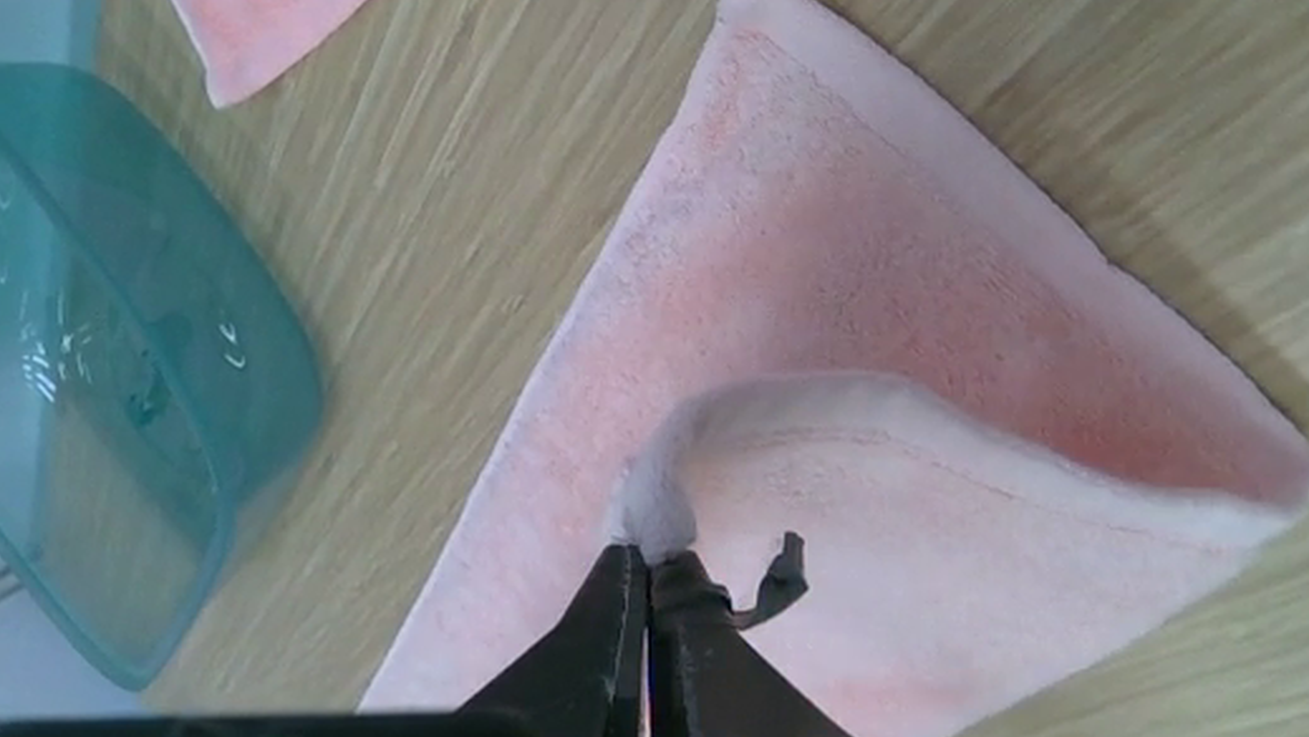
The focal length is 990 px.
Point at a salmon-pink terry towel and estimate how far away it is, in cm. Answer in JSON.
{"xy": [843, 334], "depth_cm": 26.4}
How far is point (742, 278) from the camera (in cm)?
27.5
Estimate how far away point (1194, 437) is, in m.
0.221
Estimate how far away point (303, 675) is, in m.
0.615
